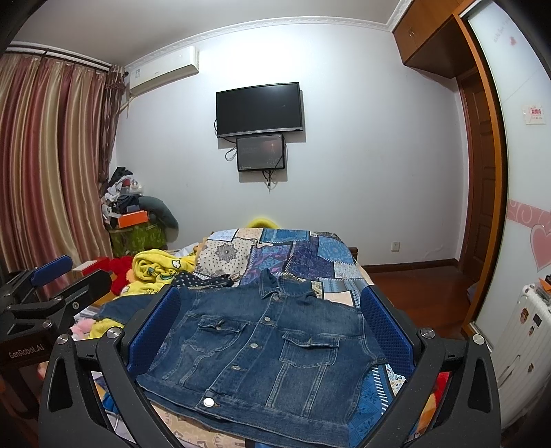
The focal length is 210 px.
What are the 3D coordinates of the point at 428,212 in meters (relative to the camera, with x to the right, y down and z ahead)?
(1.567, -0.163, 1.655)

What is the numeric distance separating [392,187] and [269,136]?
118.0 centimetres

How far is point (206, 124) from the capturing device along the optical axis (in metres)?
1.747

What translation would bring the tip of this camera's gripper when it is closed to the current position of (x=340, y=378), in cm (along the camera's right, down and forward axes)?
(12.7, 23.5, 17.0)

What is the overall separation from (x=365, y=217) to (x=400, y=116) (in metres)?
1.030

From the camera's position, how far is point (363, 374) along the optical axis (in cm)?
30.7

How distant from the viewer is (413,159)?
61.44 inches

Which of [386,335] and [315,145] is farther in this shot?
[315,145]

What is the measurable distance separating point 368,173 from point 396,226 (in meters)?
0.575

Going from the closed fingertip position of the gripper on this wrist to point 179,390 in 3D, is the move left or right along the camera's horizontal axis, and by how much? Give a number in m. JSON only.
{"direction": "left", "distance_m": 0.147}

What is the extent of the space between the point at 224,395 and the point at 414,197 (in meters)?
2.086

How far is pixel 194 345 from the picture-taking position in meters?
0.425

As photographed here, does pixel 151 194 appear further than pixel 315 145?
Yes

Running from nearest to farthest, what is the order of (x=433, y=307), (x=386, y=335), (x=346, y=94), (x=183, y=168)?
(x=386, y=335) < (x=433, y=307) < (x=346, y=94) < (x=183, y=168)

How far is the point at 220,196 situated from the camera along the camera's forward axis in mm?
1907

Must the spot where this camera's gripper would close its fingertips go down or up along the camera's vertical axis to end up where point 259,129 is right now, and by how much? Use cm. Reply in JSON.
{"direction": "up", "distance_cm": 86.7}

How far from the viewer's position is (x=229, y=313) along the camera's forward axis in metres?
0.560

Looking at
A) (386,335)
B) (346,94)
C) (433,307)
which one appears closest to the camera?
(386,335)

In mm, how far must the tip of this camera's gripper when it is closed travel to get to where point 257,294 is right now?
546

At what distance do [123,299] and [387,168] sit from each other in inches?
80.74

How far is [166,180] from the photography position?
1.936 metres

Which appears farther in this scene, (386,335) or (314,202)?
(314,202)

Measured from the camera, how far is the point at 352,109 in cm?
154.1

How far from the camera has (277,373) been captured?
0.323 metres

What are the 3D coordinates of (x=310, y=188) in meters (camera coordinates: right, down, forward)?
(0.350, -0.343, 1.779)

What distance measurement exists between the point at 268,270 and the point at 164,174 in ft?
5.747

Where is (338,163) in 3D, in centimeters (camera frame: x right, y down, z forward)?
(58.9, -55.6, 168.7)
